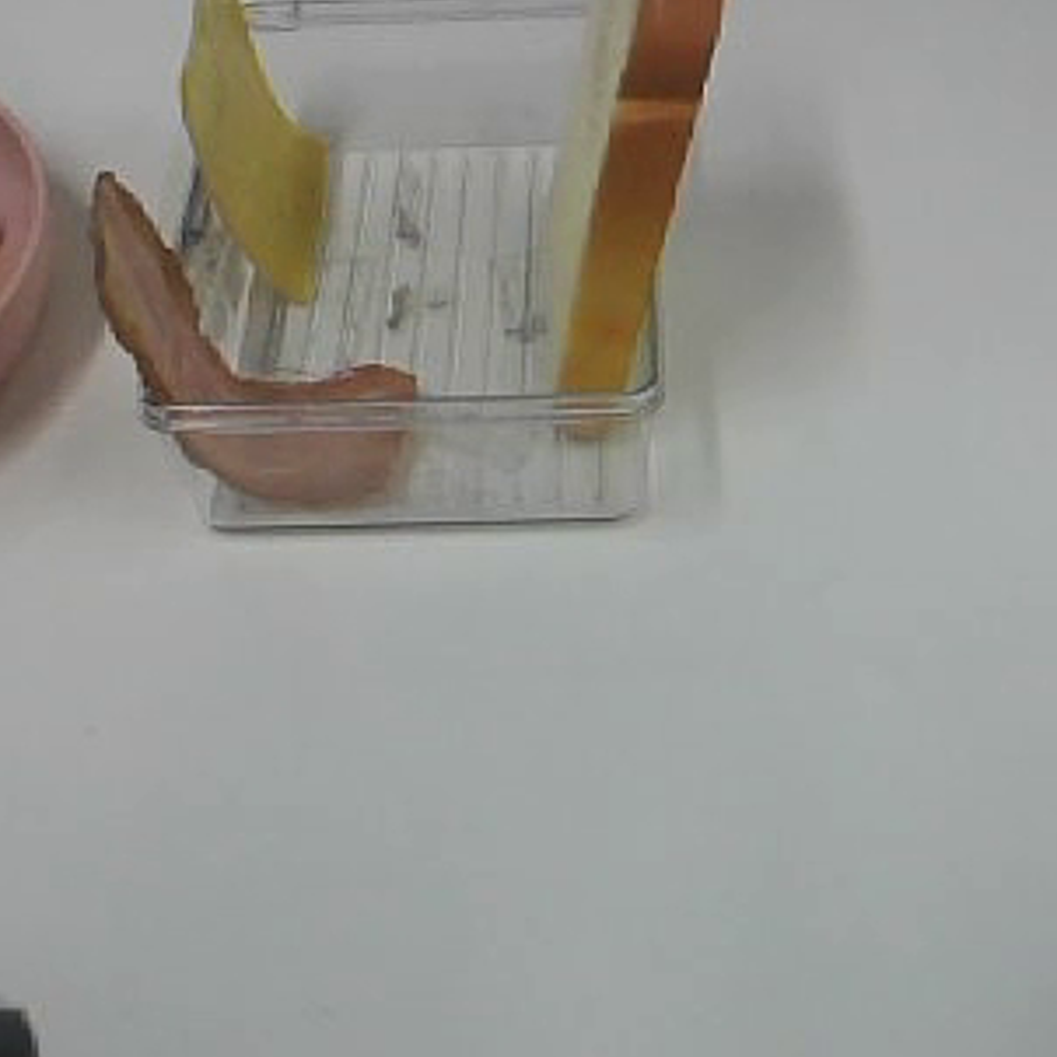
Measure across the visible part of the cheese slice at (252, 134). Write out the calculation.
Physical span ≈ 8.7 cm
Opposite edges: (194, 3), (318, 281)
Span in pixels = √((318 − 194)² + (281 − 3)²) = 304 px
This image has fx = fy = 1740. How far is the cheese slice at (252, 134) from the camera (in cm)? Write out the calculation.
Depth = focal length × physical span ÷ span in pixels = 1740 × 8.7 ÷ 304 = 49.8 cm
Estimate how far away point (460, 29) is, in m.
0.558
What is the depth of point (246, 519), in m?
0.478
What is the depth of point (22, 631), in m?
0.460
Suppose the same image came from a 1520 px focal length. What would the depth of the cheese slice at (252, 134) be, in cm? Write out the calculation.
Depth = focal length × physical span ÷ span in pixels = 1520 × 8.7 ÷ 304 = 43.5 cm
